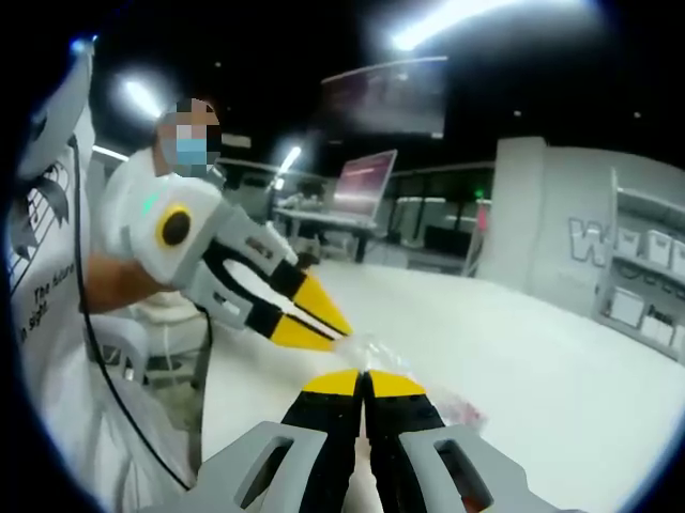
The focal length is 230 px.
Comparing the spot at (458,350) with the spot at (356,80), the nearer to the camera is the spot at (458,350).
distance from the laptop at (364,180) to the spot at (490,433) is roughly 80.8 cm
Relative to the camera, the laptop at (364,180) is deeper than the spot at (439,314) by 36.5 cm.
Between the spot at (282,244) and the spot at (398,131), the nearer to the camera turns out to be the spot at (282,244).
